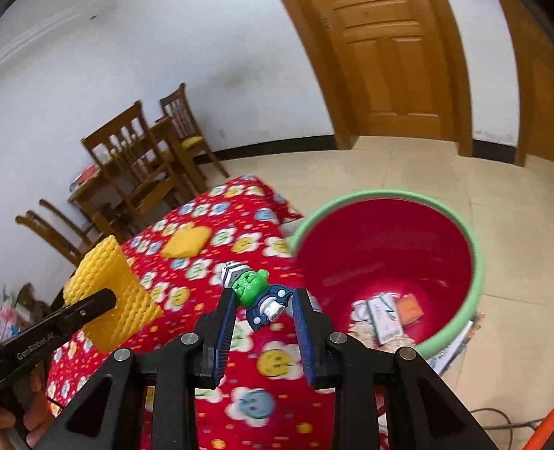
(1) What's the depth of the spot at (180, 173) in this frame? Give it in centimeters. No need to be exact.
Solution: 153 centimeters, roughly.
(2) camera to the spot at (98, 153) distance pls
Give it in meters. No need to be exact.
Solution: Approximately 0.87 meters.
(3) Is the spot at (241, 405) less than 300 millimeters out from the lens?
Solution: Yep.
